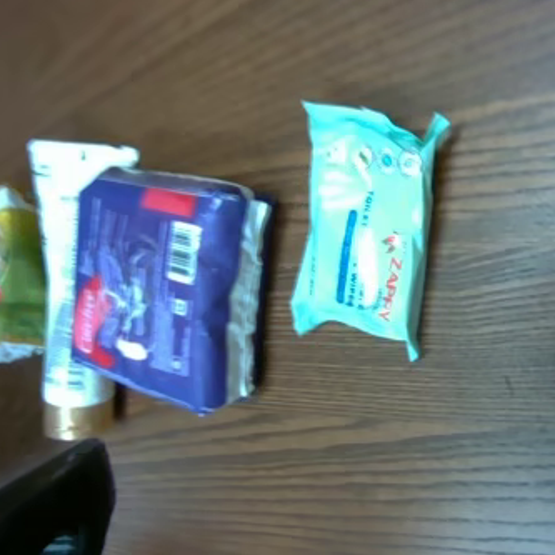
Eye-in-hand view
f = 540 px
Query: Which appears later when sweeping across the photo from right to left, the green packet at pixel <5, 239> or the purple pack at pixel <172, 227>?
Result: The green packet.
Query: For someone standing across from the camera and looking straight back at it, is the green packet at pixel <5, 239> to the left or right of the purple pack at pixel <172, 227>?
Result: Right.
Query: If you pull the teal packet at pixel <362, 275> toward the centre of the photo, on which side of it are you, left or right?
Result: Left.
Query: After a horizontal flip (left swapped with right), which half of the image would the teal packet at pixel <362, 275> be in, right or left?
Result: Left.
